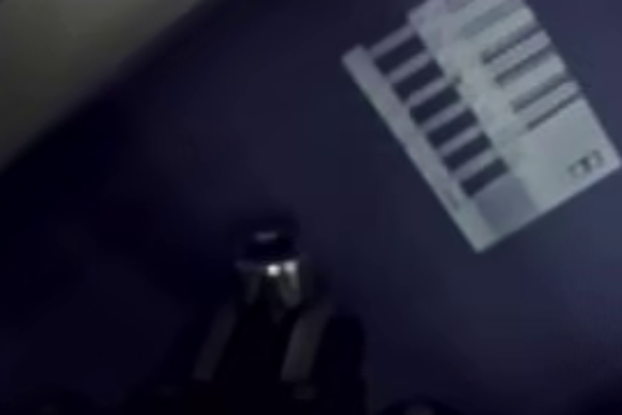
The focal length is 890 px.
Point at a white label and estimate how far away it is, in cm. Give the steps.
Location: (471, 86)
Opposite edges: (417, 5), (552, 208)
Size in pixels = sqrt((552 - 417)^2 + (208 - 5)^2) = 244 px
Physical size: about 5.0 cm
Distance from the camera = focal length * physical size / size in pixels = 890 * 5.0 / 244 = 18.2 cm
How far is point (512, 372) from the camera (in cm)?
20.0
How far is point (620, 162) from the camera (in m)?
0.179
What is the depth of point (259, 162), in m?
0.176
